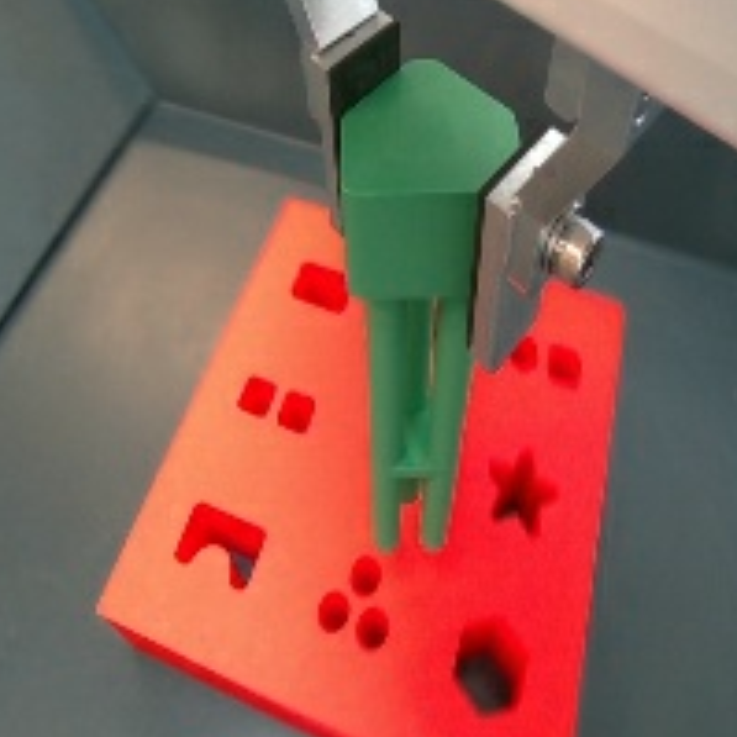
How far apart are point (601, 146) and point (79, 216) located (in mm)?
468

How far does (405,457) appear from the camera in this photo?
0.655 feet

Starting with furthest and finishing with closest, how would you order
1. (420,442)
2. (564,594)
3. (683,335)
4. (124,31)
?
(124,31) > (683,335) > (564,594) > (420,442)

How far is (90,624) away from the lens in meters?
0.331

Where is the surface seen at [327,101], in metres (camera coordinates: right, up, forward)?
(-0.009, 0.045, 0.131)

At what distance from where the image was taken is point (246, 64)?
0.482 metres

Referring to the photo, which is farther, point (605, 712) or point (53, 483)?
point (53, 483)

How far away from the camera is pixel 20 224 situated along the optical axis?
442 millimetres

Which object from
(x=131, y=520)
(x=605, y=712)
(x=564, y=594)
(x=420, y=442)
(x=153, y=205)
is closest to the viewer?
(x=420, y=442)

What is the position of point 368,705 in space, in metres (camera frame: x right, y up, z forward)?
(0.000, -0.115, 0.260)

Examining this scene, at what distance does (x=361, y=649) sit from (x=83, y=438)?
8.82 inches

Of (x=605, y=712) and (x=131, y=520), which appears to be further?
(x=131, y=520)

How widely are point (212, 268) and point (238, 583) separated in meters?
0.205

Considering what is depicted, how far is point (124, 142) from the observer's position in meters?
0.510

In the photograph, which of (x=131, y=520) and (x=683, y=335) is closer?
(x=131, y=520)

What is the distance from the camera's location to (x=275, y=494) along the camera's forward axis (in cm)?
30.7

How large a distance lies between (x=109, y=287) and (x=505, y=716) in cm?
35.4

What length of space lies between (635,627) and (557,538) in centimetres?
7.5

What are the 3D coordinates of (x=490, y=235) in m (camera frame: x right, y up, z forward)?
(0.024, 0.019, 0.112)

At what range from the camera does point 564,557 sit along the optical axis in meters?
0.285

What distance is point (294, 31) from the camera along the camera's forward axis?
45.0cm

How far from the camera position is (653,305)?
41.3cm

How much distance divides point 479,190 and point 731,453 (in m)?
0.328
